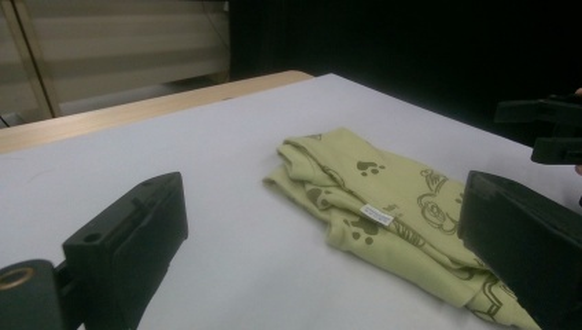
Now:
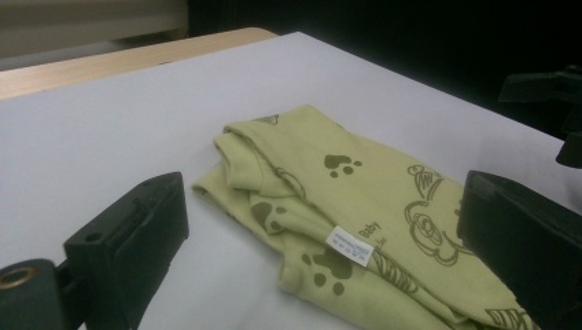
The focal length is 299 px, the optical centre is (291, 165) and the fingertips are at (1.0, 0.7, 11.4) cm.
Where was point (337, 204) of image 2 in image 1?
[367, 192]
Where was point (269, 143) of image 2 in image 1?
[317, 151]
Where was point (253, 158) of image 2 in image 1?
[306, 160]
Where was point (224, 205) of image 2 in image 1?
[287, 191]
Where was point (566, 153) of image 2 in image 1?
[536, 154]
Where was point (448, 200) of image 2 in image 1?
[451, 193]
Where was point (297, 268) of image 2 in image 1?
[340, 227]
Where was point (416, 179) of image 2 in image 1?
[427, 179]
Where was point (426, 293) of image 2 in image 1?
[430, 247]
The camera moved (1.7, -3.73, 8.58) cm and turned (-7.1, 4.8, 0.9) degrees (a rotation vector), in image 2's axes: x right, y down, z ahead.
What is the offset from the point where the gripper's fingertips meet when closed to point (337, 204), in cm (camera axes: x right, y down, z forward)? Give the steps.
Same point in image 1: (367, 192)
Lens distortion: small
With the camera's turn undone = (367, 192) rotated by (7.1, -4.8, -0.9) degrees = (341, 154)
Disparity in y = 154 - 204 = -50 px
Pixels from centre = 154 - 165 = -11 px
Depth = (focal length * move down - pixels from centre * move ahead) / disparity = (299 * (-3.73) - (-11) * 8.58) / (-50) = (-1115.27 - (-94.38)) / (-50) = -1020.89 / (-50) = 20.4 cm
Right of the camera = (x - centre x) * depth / focal length = (337 - 291) * 20.4 / 299 = 3.1 cm
Down from the camera = (y - centre y) * depth / focal length = (204 - 165) * 20.4 / 299 = 2.7 cm
Offset = (right, down, depth) - fingertips = (3.1, 2.7, 20.4) - (1.0, 0.7, 11.4) = (2.1, 2.0, 9.0) cm
Between the fingers? no
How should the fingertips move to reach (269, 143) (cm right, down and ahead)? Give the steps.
Same point in image 1: (317, 151)
Lens distortion: small
With the camera's turn undone = (317, 151) rotated by (7.1, -4.8, -0.9) degrees = (292, 113)
Disparity in y = 113 - 143 = -30 px
Pixels from centre = 113 - 165 = -52 px
Depth = (focal length * move down - pixels from centre * move ahead) / disparity = (299 * (-3.73) - (-52) * 8.58) / (-30) = (-1115.27 - (-446.16)) / (-30) = -669.11 / (-30) = 22.3 cm
Right of the camera = (x - centre x) * depth / focal length = (269 - 291) * 22.3 / 299 = -1.6 cm
Down from the camera = (y - centre y) * depth / focal length = (143 - 165) * 22.3 / 299 = -1.6 cm
Offset = (right, down, depth) - fingertips = (-1.6, -1.6, 22.3) - (1.0, 0.7, 11.4) = (-2.6, -2.3, 10.9) cm
Between the fingers? no
